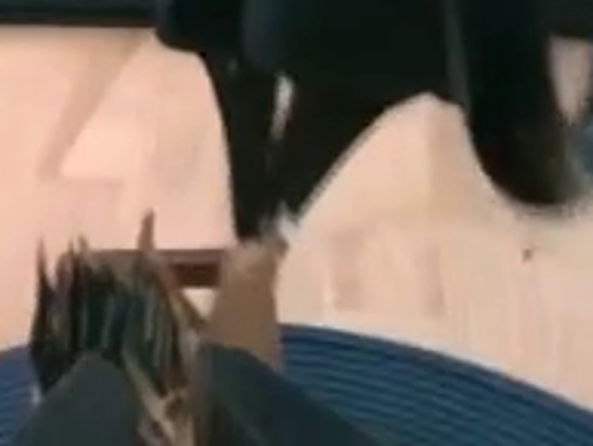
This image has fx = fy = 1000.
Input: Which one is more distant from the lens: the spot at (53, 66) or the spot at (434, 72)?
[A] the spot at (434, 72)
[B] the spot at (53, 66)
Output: B
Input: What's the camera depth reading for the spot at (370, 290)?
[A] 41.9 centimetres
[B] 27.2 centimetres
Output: A
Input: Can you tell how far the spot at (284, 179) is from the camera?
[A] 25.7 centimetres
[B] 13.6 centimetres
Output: A
